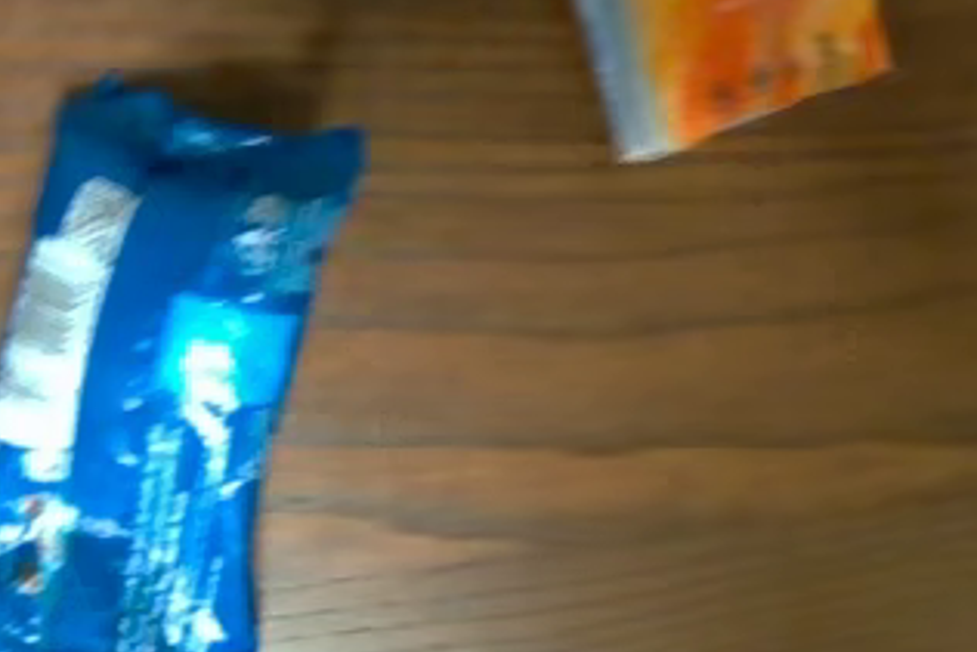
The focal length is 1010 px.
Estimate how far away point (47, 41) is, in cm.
18.9
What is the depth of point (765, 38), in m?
0.184
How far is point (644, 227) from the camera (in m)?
0.220
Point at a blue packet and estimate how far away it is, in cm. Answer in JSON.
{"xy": [193, 208], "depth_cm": 16.8}
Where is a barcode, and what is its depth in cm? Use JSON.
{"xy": [69, 273], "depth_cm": 17.1}
